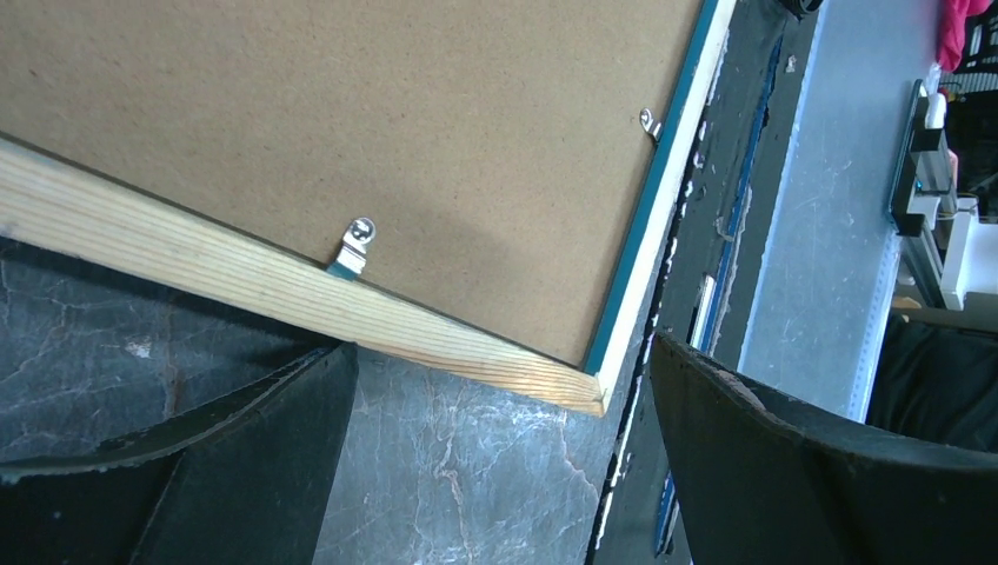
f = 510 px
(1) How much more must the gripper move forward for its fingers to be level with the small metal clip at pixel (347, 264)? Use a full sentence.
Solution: Along the tool axis, the small metal clip at pixel (347, 264) sits beyond the tool tip by 0.4in.
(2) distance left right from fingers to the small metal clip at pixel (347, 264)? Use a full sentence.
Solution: Measured left/right from the fingertips, the small metal clip at pixel (347, 264) sits 1.6in to the left.
